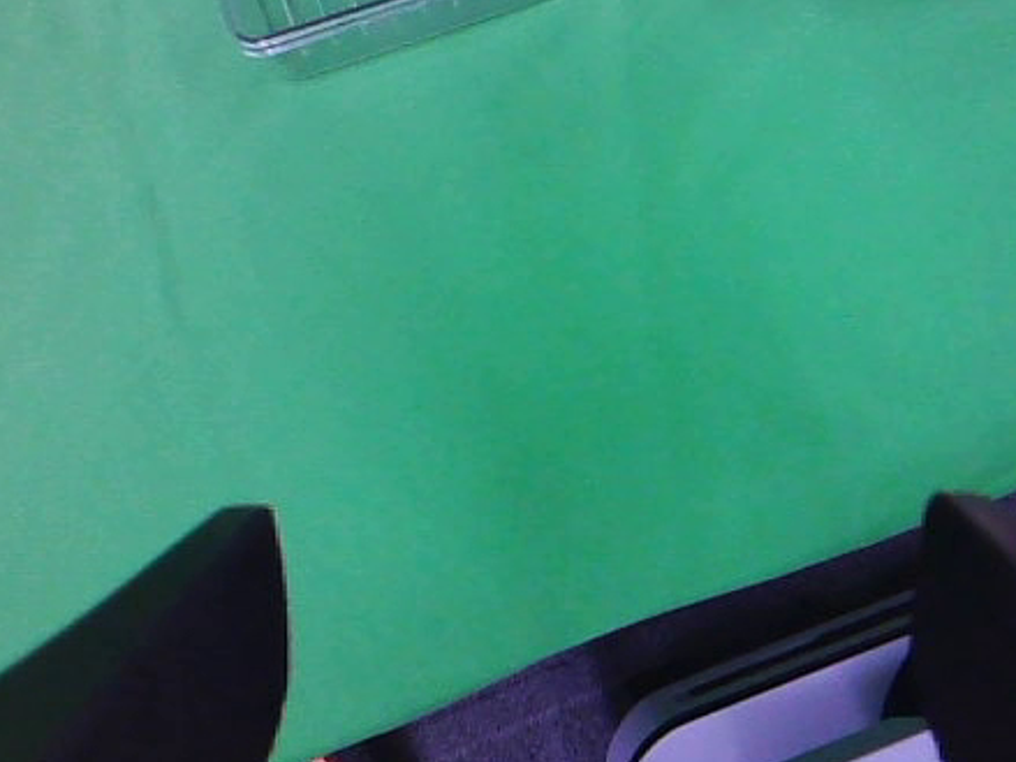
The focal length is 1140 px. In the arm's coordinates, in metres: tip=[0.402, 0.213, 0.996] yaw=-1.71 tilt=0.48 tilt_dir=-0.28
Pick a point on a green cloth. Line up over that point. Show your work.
Green cloth: pixel (593, 309)
Spot straight below the gripper: (524, 459)
Offset right in the image: about 0.022 m
Offset up in the image: about 0.051 m
Image right, in the arm's axes = (cos(yaw), sin(yaw)) = (cos(-1.71), sin(-1.71)) = (-0.139, -0.990)
Image up, in the arm's axes = (-sin(yaw), cos(yaw)) = (0.990, -0.139)
Move = offset right * image right + offset up * image up = 0.022 * (-0.139, -0.990) + 0.051 * (0.990, -0.139) = (0.047, -0.029) m
New position = tip + move = (0.402, 0.213) + (0.047, -0.029) = (0.449, 0.184) m
Length of the move = sqrt(0.047^2 + (-0.029)^2) = 0.055 m
Lined up before moving (within 0.02 m)? 0.055 >= 0.02, so no
